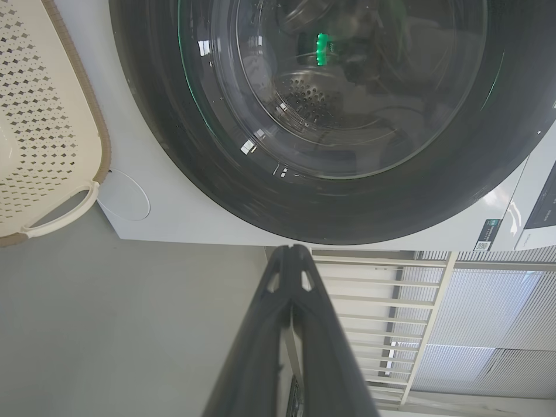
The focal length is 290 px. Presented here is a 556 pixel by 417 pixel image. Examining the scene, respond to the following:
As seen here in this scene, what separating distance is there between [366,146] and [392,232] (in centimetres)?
12.0

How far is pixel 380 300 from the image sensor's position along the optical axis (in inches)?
63.58

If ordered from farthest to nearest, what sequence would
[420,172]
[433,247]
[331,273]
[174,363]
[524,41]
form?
[331,273]
[174,363]
[433,247]
[420,172]
[524,41]

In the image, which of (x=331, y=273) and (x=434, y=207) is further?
(x=331, y=273)

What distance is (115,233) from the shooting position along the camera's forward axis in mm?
586

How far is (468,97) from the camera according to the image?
0.293m

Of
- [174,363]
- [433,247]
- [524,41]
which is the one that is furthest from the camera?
[174,363]

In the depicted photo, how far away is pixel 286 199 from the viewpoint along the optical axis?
38.9 centimetres

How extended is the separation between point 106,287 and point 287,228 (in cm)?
39.5

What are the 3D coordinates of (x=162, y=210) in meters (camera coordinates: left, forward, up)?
(0.193, 0.496, -0.004)

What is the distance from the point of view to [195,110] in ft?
1.118

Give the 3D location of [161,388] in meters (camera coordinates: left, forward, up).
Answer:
(0.284, 0.720, -0.440)

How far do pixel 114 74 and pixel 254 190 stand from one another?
22.7cm

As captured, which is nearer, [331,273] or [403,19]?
[403,19]

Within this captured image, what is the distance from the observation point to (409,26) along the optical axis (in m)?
0.296

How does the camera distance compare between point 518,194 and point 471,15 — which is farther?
point 518,194

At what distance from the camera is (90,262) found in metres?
0.528

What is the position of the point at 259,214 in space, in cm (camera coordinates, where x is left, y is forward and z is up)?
(2.4, 40.0, -0.9)

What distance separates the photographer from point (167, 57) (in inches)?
12.03

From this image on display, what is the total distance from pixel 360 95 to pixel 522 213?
287mm

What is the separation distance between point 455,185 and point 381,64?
0.170 m

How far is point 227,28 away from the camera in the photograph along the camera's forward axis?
0.320m

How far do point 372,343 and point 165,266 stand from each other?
152.5 centimetres
